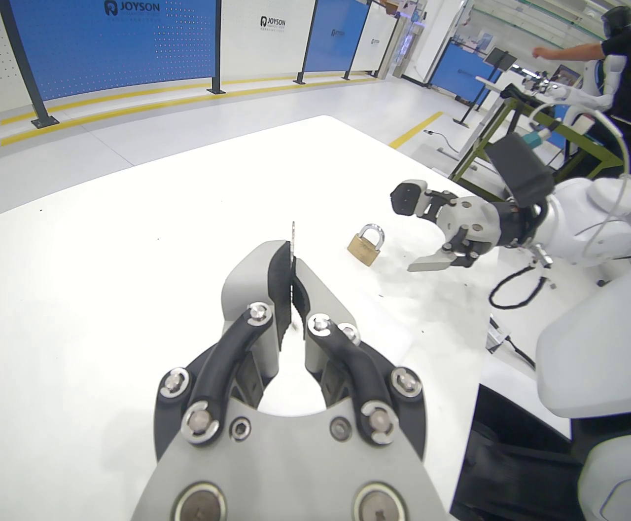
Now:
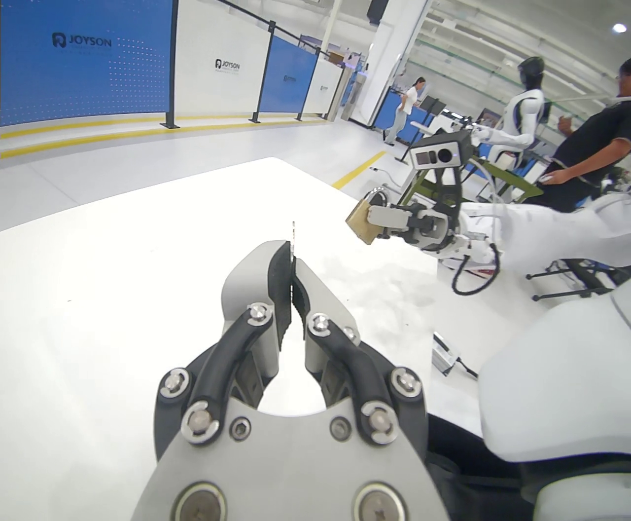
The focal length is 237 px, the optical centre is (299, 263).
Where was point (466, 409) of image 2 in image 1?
[513, 381]
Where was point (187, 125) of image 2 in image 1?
[232, 90]
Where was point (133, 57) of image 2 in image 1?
[181, 20]
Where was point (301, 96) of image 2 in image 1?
[350, 52]
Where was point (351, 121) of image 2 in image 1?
[404, 78]
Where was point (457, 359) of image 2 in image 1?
[506, 337]
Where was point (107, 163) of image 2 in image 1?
[161, 130]
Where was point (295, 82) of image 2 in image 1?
[344, 36]
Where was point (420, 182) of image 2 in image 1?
[483, 145]
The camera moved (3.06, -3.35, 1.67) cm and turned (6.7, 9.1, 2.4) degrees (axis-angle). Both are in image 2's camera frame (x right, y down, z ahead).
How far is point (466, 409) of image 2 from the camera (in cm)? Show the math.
Match in image 1: (513, 381)
Lens distortion: too large to triangulate
Estimated depth ≈ 61.8 cm
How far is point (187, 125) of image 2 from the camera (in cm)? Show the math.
Match in image 1: (232, 90)
Lens distortion: small
Without the rotation = (232, 90) rotated by (-6.7, -9.1, -2.4) degrees = (189, 124)
Parallax in x = 189 - 187 = 2 px, too small to triangulate
Estimated depth ≈ 246.3 cm
